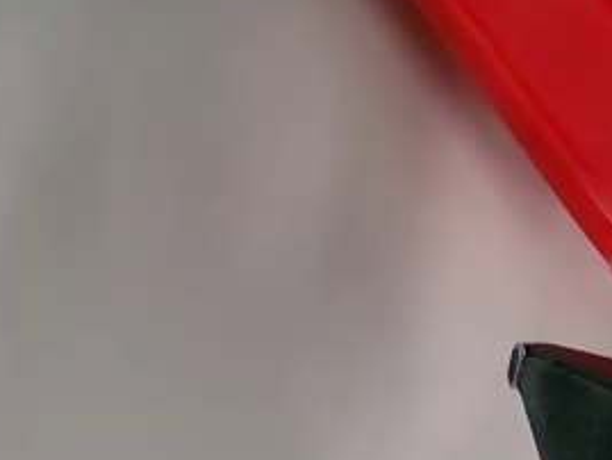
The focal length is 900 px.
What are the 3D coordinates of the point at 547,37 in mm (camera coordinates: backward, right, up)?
(-188, 46, 37)

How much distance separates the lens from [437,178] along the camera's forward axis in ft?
0.660

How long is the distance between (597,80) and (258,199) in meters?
0.068

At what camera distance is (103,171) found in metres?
0.186

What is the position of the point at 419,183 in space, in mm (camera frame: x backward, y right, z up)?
(-200, 24, 10)

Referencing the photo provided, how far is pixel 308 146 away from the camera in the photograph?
19.9 cm

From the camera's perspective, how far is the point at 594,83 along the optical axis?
0.182 metres

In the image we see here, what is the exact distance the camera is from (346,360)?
0.568 ft

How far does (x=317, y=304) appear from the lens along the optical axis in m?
0.179

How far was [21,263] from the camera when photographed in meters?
0.170

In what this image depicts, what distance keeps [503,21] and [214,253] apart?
0.246 feet

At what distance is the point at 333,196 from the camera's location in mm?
194

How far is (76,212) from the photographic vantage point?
17.9 centimetres

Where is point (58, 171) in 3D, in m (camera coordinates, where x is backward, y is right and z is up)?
(-0.184, -0.052, 0.012)
